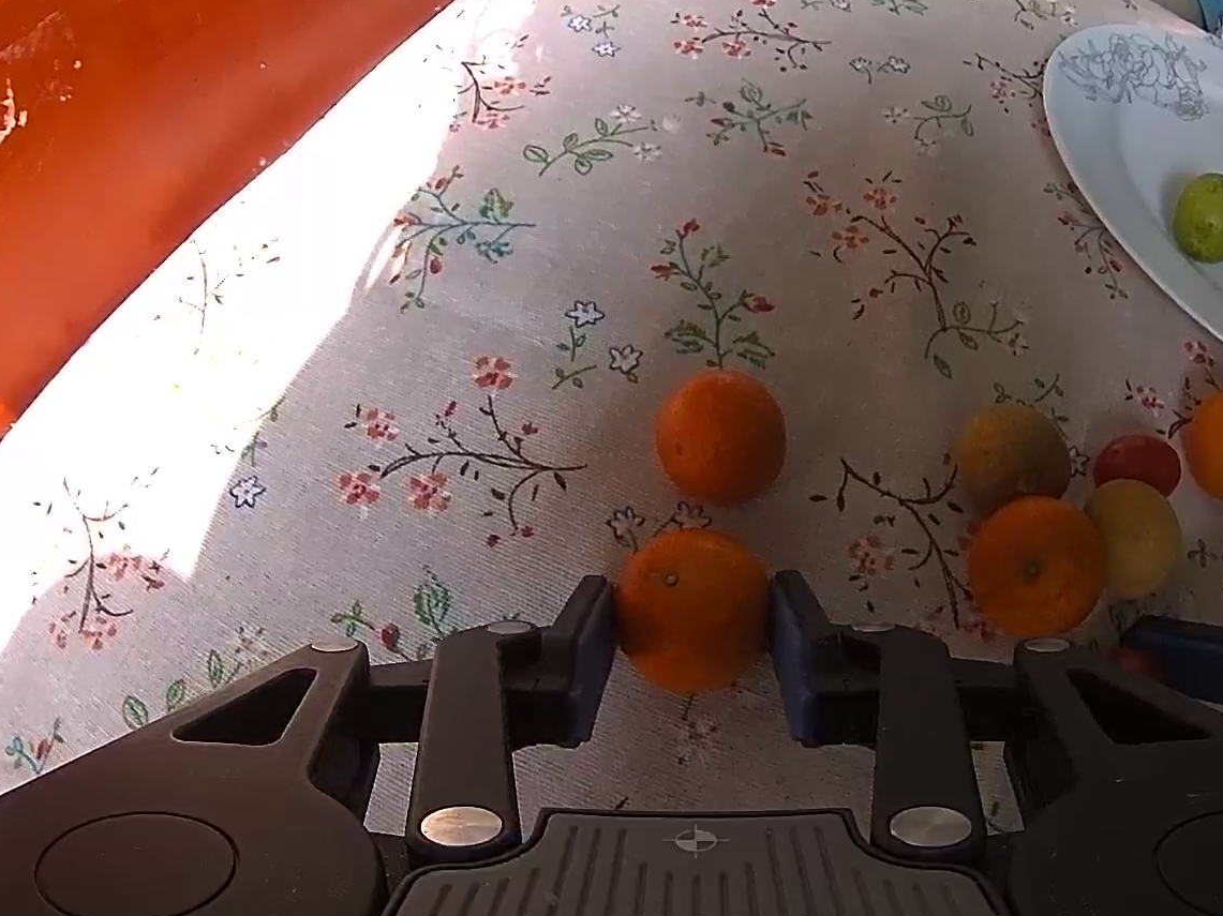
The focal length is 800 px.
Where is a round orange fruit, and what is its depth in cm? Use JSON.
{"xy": [717, 426], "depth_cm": 17.3}
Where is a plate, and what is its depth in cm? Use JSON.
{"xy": [1146, 107], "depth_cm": 28.2}
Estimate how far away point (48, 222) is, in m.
0.176
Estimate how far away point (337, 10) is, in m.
0.247
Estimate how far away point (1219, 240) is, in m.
0.222
